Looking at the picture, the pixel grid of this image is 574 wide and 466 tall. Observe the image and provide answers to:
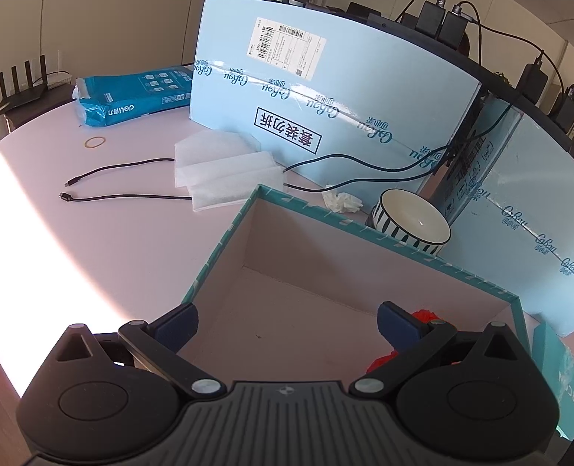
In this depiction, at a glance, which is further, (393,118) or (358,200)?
(358,200)

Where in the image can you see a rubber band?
(95,142)

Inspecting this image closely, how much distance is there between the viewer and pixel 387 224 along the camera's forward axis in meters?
0.32

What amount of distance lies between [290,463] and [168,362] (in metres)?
0.05

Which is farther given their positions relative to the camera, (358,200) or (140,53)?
(140,53)

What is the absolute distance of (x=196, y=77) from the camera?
0.47m

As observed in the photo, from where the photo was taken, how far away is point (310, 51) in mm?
342

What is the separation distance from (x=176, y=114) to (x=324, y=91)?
354mm

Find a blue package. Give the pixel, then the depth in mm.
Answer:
[136, 96], 489 mm

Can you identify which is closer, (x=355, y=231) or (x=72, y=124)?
(x=355, y=231)

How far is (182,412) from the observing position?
0.05 metres

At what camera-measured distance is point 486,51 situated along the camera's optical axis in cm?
225.7

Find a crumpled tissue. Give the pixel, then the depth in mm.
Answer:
(342, 202), 412 mm

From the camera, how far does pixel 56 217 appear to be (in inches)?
11.24

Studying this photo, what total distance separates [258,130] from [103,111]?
331mm

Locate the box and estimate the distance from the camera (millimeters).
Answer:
(221, 244), 188 millimeters

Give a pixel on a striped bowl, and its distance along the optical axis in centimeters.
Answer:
(414, 218), 37.5 centimeters

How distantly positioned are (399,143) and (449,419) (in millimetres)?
374

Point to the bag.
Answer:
[423, 315]

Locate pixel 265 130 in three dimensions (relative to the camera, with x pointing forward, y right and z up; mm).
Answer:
(462, -37, 180)

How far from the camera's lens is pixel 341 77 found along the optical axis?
345 mm

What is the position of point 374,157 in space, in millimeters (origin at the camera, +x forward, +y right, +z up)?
(387, 128, 112)

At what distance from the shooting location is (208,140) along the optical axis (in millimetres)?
432
